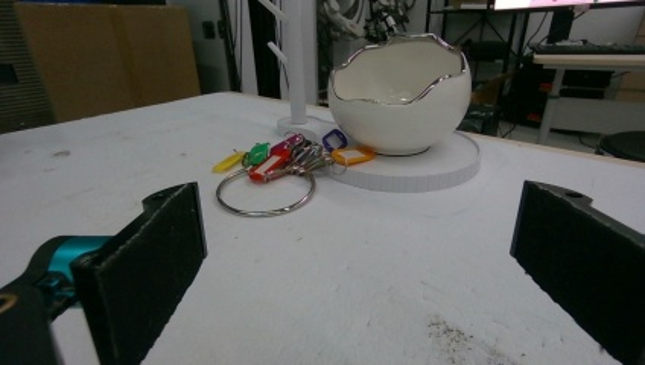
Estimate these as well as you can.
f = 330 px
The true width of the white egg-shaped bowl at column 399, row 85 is 0.126 metres.
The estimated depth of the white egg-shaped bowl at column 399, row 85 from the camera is 0.364 metres.
